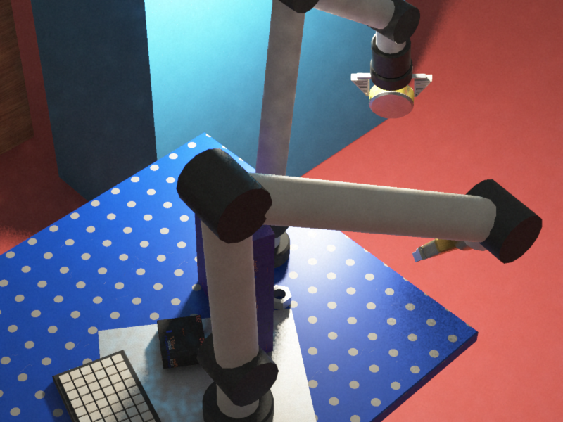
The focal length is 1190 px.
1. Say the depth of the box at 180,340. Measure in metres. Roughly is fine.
2.1 metres
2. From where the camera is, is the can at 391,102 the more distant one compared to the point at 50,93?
nope
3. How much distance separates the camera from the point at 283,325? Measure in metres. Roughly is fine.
2.1 metres
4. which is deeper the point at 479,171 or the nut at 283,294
the point at 479,171
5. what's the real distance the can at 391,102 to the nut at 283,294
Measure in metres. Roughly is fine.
0.4 metres
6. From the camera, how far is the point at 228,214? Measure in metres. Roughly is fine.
1.6 metres
